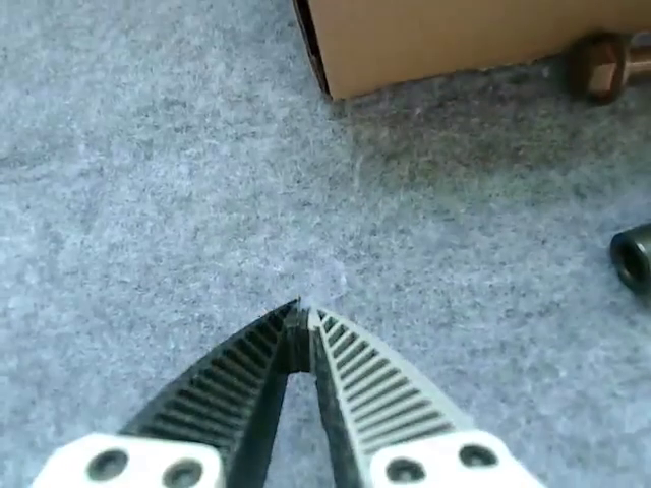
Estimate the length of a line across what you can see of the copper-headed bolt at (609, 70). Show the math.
Physical size: about 1.9 cm
Opposite edges: (609, 34), (609, 102)
Size in the image = 102 - 34 = 68 px
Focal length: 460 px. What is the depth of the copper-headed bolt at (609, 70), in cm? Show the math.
Depth = focal length * physical size / size in the image = 460 * 1.9 / 68 = 12.9 cm
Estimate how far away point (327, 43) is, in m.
0.120
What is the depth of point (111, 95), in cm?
16.7
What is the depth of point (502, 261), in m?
0.133
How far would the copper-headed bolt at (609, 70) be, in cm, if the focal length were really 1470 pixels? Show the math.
Depth = focal length * physical size / size in the image = 1470 * 1.9 / 68 = 41.1 cm
